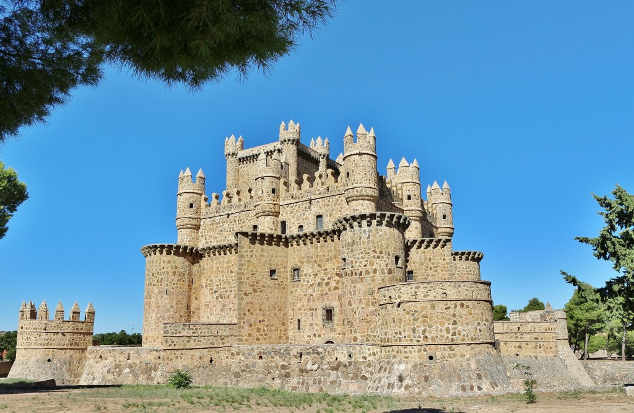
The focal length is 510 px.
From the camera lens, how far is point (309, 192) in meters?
34.8

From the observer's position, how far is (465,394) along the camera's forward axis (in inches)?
855

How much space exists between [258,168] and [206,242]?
690 centimetres

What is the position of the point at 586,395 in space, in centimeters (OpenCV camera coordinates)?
(1170, 823, 2230)

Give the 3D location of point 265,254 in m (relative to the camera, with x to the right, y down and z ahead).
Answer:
(-3.20, 3.00, 32.09)

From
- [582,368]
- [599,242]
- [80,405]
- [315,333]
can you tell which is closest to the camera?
[80,405]

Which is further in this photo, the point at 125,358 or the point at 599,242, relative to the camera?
the point at 125,358

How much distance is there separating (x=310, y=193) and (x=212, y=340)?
11.5 meters

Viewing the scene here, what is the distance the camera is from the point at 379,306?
25.8m

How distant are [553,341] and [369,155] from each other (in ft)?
59.8

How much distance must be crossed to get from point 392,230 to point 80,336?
82.9 feet

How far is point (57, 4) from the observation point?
11.7 m

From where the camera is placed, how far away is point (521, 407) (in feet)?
61.5

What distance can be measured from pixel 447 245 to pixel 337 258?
7690 millimetres

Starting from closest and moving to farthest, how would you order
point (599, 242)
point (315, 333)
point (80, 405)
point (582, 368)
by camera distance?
point (80, 405)
point (599, 242)
point (315, 333)
point (582, 368)

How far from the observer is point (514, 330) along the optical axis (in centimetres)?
3603

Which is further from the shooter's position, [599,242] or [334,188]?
[334,188]

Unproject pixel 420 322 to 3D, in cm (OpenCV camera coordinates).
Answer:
(477, 534, 2372)

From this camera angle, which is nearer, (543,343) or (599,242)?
(599,242)

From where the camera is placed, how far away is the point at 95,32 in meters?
11.7

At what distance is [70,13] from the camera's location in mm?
11891

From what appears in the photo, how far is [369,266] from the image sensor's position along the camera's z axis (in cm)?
2745

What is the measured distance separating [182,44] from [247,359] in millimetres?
21011
